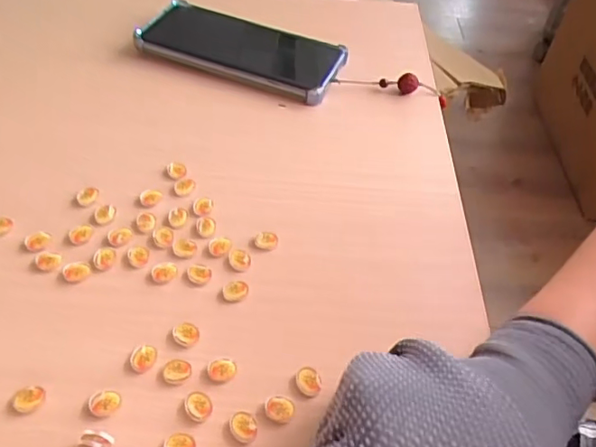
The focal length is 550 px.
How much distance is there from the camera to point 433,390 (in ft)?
0.695

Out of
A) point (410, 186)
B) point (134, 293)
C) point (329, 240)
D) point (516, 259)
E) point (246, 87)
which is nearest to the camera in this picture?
point (134, 293)

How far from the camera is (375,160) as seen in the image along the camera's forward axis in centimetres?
39.4

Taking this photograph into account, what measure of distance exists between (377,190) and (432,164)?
0.049 meters

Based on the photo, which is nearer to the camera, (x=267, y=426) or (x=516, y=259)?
(x=267, y=426)

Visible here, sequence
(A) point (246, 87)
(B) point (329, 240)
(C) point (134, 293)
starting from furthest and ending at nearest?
(A) point (246, 87)
(B) point (329, 240)
(C) point (134, 293)

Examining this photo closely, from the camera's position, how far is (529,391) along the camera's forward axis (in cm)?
21.8

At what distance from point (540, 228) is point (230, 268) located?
1217 mm

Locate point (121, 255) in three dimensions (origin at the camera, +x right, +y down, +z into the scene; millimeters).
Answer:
(-103, 19, 324)

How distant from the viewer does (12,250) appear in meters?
0.322

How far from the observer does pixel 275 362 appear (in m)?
0.286

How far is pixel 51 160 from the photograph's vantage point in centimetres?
38.7

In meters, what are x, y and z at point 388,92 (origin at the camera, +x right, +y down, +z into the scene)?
(0.075, -0.107, 0.449)

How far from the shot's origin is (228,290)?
0.310 metres

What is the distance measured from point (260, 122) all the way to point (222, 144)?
0.042 meters

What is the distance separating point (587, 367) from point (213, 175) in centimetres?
24.5

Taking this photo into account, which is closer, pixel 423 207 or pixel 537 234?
pixel 423 207

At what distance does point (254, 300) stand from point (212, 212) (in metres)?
0.071

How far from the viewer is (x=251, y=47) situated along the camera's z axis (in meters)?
0.496

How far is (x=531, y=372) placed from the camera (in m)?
0.225

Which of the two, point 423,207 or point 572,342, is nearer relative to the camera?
point 572,342

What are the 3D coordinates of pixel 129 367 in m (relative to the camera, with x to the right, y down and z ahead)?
(-0.084, 0.072, 0.278)

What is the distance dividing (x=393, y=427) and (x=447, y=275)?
14.9cm
